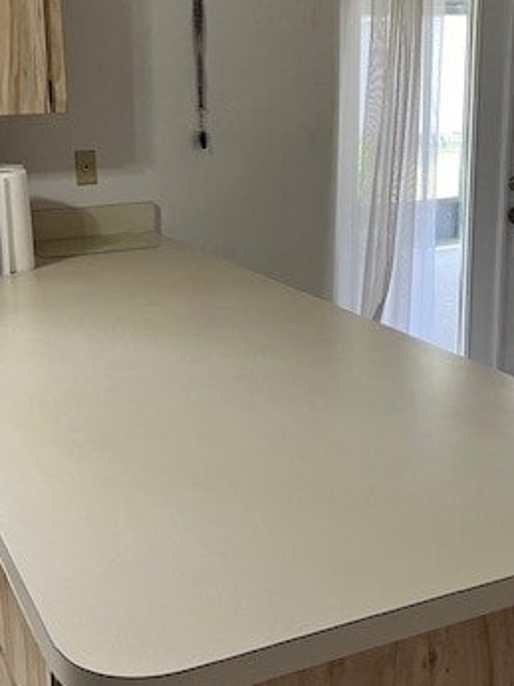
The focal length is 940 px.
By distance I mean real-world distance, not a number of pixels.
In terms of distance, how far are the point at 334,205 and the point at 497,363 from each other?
3.88 feet

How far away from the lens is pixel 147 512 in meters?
1.17

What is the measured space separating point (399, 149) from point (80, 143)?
1156 mm

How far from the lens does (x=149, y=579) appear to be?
1021 mm

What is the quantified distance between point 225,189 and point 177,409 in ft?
6.05

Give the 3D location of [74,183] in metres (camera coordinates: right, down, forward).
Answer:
(-0.59, -0.52, 3.00)

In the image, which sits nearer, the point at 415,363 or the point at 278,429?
the point at 278,429

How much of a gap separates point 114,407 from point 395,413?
45cm

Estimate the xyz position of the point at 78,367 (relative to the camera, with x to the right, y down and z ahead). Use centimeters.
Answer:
(-33, 4, 171)

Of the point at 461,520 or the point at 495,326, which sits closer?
the point at 461,520

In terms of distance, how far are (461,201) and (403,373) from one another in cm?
234

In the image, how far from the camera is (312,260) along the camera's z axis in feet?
11.3

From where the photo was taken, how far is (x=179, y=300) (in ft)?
7.30

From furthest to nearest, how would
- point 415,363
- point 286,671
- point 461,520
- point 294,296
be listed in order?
1. point 294,296
2. point 415,363
3. point 461,520
4. point 286,671

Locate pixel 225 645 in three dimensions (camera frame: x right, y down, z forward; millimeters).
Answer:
(-31, 284, 906)

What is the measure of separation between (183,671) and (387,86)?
109 inches

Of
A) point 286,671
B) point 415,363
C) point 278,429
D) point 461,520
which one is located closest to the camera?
point 286,671

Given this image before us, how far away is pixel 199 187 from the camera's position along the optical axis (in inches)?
126

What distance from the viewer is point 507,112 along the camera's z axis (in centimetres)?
384

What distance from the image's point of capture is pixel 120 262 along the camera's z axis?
8.85 ft

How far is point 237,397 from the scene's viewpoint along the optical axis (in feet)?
5.12

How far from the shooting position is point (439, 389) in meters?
1.61

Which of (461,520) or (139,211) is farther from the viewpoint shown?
(139,211)
